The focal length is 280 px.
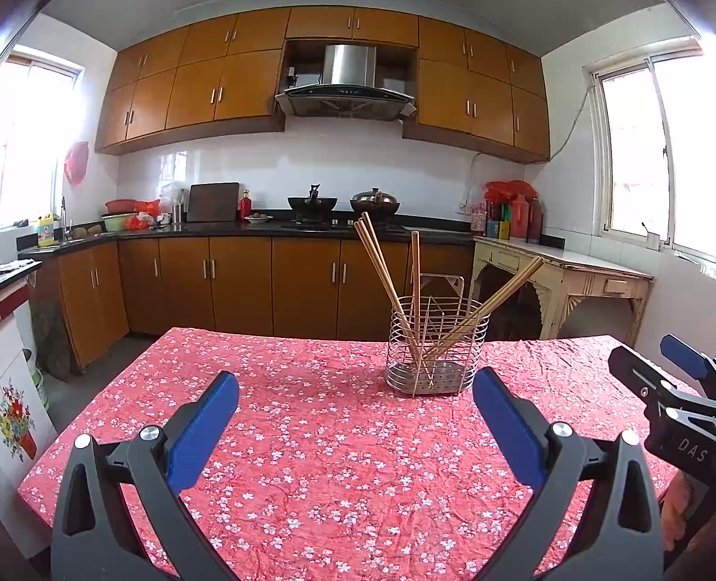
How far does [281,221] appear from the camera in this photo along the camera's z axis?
6.026 feet

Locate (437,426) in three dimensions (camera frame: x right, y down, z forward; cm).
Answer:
(10.5, 17.8, 33.3)

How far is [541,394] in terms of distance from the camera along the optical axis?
0.386m

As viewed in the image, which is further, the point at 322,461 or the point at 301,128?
the point at 301,128

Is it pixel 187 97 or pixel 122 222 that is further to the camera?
pixel 122 222

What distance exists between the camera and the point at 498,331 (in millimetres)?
1260

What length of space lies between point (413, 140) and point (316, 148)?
730 millimetres

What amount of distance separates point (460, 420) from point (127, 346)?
199.7 centimetres

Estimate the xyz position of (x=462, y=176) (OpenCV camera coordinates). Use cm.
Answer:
(82.3, -90.4, 200.3)

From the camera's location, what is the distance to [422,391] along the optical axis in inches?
15.75

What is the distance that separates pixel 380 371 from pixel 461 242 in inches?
51.67

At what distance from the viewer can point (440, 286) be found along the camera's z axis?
5.372ft

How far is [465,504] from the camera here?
207 mm

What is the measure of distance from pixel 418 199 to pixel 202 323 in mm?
1740

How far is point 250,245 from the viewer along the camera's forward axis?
1.467 metres

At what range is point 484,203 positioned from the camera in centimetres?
206.3

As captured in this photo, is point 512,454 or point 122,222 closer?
point 512,454

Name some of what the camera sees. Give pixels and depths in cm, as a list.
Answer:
- table (311,451): 28.1 cm
